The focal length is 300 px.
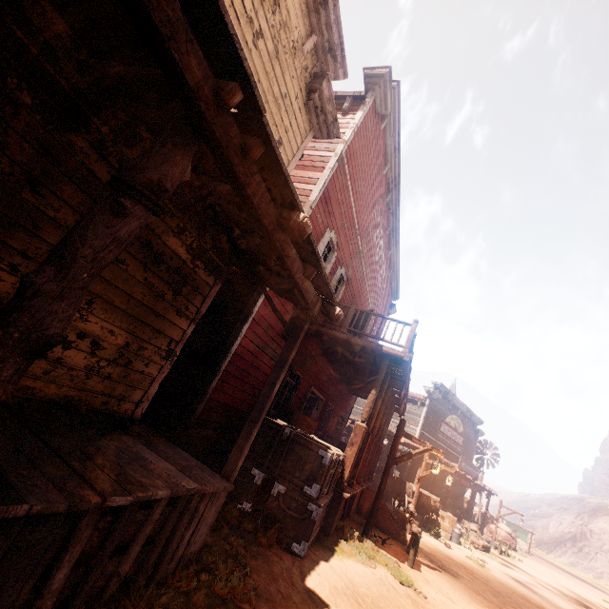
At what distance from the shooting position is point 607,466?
76.1 metres

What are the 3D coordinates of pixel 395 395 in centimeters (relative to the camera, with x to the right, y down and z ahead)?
(412, 412, 1380)

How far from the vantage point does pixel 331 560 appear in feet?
19.2

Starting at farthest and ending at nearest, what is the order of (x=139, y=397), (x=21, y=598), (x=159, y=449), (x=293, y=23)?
1. (x=293, y=23)
2. (x=139, y=397)
3. (x=159, y=449)
4. (x=21, y=598)

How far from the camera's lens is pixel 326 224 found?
9039mm

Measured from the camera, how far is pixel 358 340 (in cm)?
898

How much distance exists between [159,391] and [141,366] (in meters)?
2.30

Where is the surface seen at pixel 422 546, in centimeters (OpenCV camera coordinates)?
(432, 890, 1119)

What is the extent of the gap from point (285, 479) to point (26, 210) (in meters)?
5.71

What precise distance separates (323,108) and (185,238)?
14.2 feet

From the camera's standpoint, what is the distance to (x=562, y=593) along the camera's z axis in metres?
17.2

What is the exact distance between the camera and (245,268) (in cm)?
544

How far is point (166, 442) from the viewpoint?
13.9 feet

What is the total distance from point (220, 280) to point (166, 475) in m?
3.22

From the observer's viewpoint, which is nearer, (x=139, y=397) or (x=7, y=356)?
(x=7, y=356)

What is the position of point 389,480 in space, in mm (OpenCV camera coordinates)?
(4877, 10054, 17438)

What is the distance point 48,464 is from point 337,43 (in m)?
7.93

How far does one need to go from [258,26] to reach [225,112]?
4.01 metres

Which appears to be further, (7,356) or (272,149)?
(272,149)

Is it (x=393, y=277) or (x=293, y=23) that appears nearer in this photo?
(x=293, y=23)

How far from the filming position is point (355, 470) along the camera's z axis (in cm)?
913

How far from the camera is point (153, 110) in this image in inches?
115

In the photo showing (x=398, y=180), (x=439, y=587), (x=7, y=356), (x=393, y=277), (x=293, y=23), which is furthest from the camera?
(x=393, y=277)
